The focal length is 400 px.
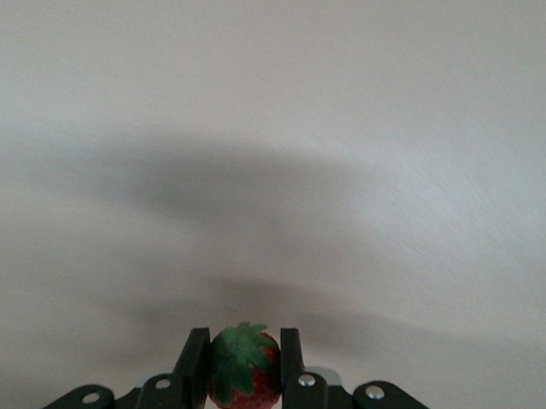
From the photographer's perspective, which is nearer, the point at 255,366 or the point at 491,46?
the point at 255,366

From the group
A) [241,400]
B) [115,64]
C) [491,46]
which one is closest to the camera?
[241,400]

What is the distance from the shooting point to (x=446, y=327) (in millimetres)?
206

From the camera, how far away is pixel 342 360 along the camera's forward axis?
0.213 m

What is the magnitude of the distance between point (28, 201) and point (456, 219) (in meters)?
0.241

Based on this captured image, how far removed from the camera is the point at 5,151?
0.757 ft

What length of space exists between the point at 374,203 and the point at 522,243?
3.04 inches

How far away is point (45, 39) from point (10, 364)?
0.195 m

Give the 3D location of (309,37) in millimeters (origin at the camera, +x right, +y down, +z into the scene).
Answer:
(19, -88, 208)

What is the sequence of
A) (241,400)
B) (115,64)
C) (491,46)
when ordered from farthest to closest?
(115,64) → (491,46) → (241,400)

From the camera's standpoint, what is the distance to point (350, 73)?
0.679ft

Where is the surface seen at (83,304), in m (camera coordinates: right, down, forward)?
(-0.111, 0.059, 0.229)

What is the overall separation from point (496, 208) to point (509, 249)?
0.072 ft

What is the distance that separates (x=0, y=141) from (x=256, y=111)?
15.4 centimetres

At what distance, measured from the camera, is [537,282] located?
0.658 ft

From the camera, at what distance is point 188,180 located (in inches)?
8.62

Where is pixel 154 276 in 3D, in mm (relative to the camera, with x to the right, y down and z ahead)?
(-67, 41, 223)

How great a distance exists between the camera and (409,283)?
0.208m

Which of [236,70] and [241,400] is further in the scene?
[236,70]

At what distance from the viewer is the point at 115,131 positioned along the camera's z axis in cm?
22.3

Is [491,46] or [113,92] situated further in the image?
[113,92]

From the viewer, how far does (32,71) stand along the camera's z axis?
227 millimetres

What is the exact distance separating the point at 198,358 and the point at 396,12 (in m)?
0.189
